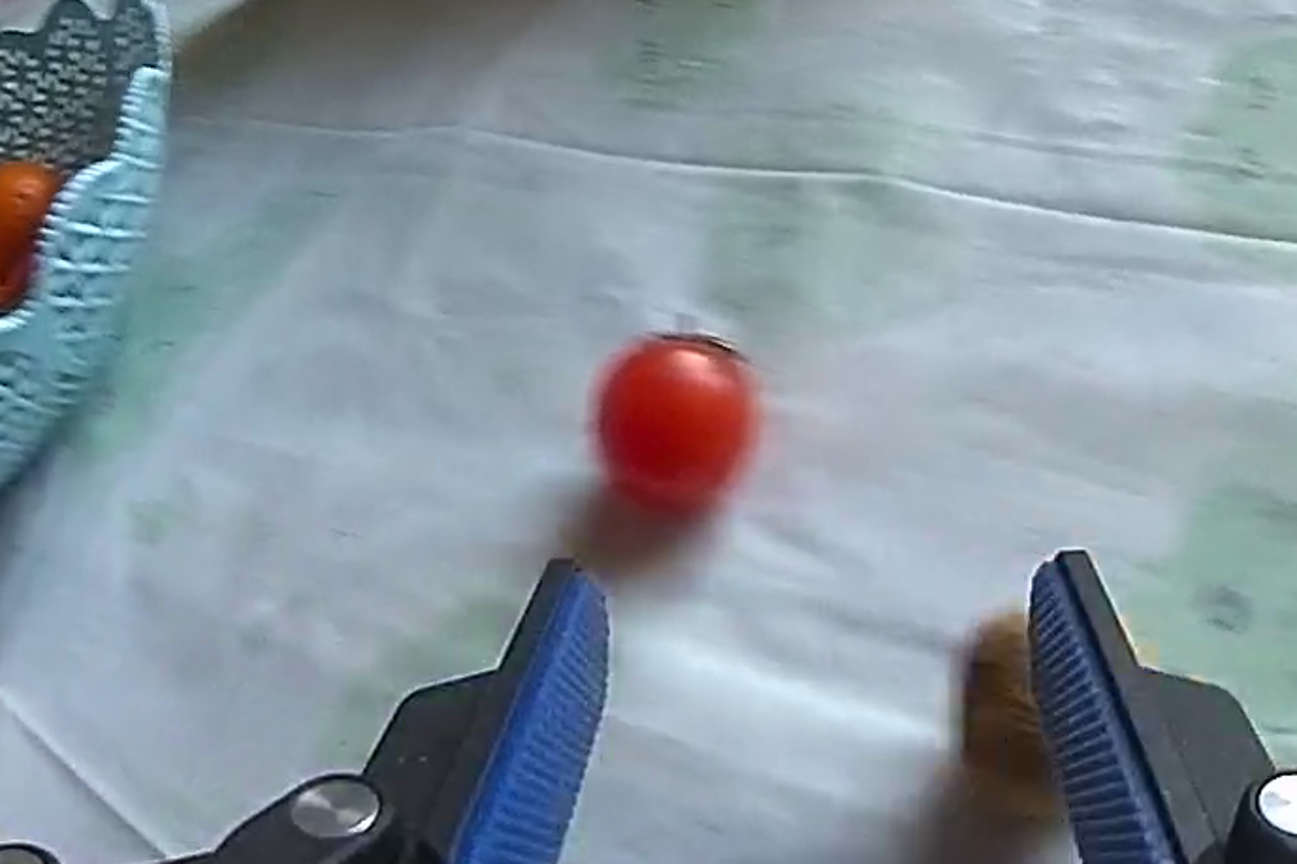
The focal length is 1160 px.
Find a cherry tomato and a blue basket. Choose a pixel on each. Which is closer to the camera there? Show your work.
Cherry tomato: pixel (676, 401), depth ≈ 17.7 cm
Blue basket: pixel (70, 96), depth ≈ 31.3 cm
Depths: 17.7 < 31.3
Answer: cherry tomato
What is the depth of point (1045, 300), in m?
0.20
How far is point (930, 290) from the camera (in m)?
0.20
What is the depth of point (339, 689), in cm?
17.7
